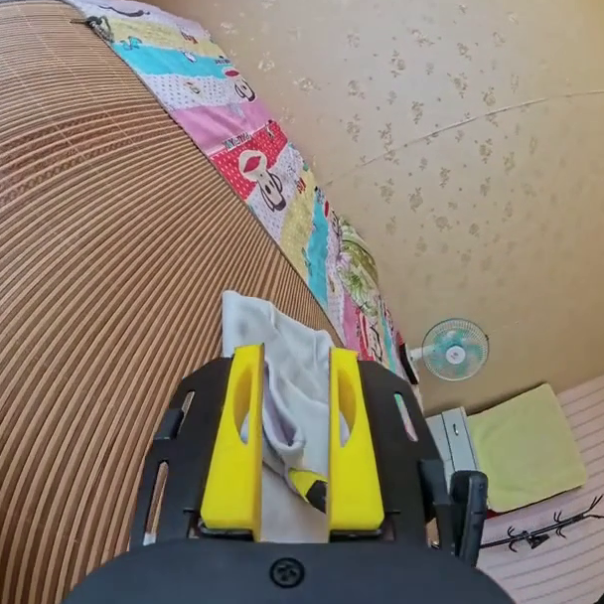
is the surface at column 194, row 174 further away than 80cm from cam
No
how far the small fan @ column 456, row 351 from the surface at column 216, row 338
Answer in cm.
145.4cm
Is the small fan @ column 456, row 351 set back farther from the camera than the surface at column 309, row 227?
Yes
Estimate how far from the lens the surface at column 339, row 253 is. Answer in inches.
44.2in
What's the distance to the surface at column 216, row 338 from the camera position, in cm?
30.8cm
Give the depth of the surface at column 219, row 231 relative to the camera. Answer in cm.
40.5cm
